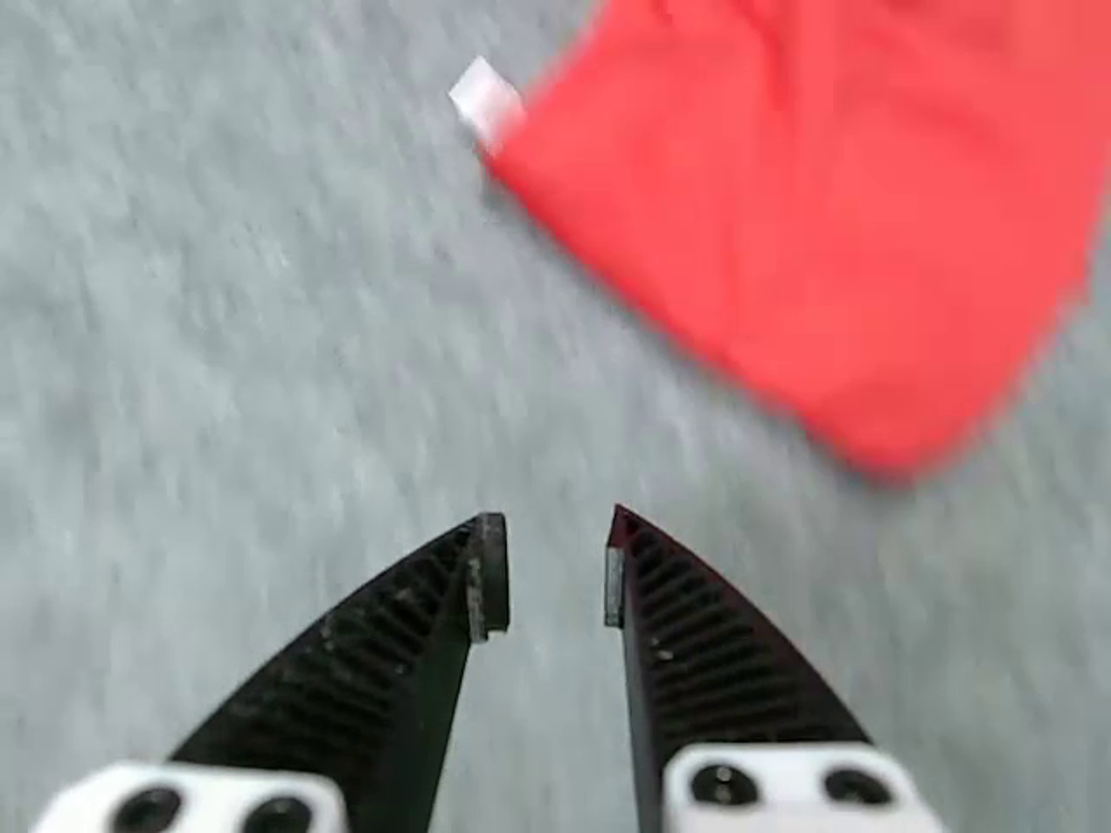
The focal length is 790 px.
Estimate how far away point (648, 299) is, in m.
0.210
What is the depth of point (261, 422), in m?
0.211
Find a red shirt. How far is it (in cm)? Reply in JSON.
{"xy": [816, 209], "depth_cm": 21.1}
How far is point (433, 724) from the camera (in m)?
0.100
